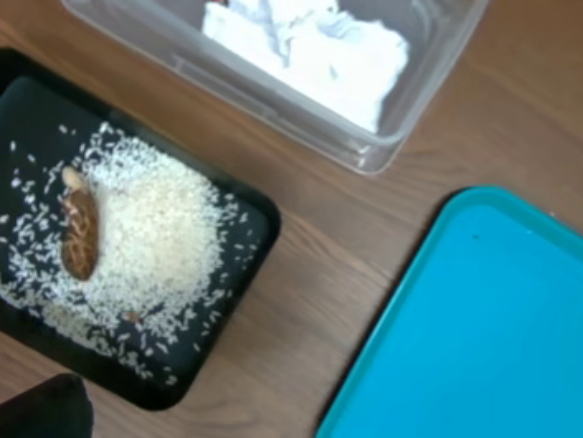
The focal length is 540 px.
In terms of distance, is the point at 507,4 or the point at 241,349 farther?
the point at 507,4

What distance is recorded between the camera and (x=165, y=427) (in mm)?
450

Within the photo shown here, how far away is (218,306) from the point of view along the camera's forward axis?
457 mm

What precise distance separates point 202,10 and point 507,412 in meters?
0.45

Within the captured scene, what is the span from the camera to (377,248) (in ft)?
1.54

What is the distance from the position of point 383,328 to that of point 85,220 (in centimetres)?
25.7

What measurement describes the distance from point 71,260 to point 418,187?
0.959ft

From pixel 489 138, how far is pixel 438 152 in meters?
0.05

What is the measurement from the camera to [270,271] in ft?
1.52

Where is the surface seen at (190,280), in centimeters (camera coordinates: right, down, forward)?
(-8.2, 5.1, 45.7)

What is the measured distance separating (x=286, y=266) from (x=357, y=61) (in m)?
0.18

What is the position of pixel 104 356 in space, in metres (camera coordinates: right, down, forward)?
(-0.149, 0.110, 0.450)

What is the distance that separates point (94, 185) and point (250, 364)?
19.6cm

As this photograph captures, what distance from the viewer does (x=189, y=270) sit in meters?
0.46

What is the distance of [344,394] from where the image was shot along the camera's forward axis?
443mm

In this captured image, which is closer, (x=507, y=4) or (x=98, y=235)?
(x=98, y=235)

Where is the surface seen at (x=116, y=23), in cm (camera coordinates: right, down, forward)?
(-14.8, -16.7, 47.5)

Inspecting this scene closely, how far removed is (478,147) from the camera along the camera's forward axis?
482 millimetres

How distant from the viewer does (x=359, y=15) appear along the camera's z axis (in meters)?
0.48

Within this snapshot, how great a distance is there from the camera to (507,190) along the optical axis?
0.48 m
